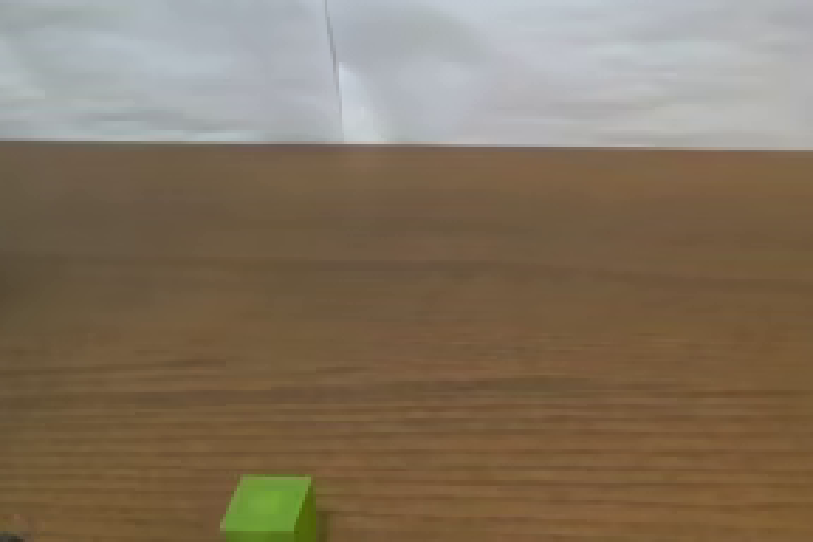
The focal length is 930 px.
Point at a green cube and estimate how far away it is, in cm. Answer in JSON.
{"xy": [275, 523], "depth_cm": 32.1}
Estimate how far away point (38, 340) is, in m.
0.473
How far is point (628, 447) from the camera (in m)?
0.382
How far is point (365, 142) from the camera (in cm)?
67.2
